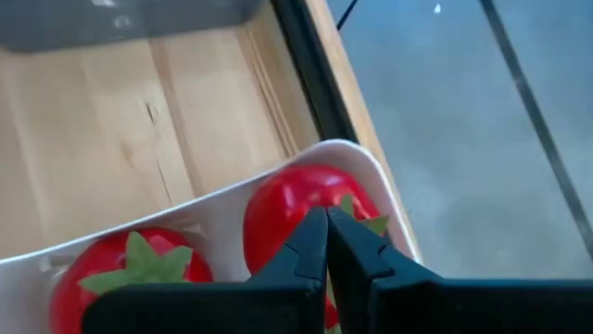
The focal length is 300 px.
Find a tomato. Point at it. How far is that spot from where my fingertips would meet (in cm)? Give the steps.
Where the fingertips would meet: pixel (331, 219), depth ≈ 10.9 cm
Tomato: pixel (308, 186), depth ≈ 13.0 cm
Ahead = object depth - fingertip depth = 13.0 - 10.9 = 2.1 cm
Right of the fingertips ≈ -0.8 cm
Down from the fingertips ≈ -1.1 cm
Distance = √(ahead² + right² + down²) = √(2.1² + (-0.8)² + (-1.1)²) = 2.5 cm
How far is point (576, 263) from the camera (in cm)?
129.9
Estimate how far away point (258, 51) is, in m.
0.225
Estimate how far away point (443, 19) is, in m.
1.374
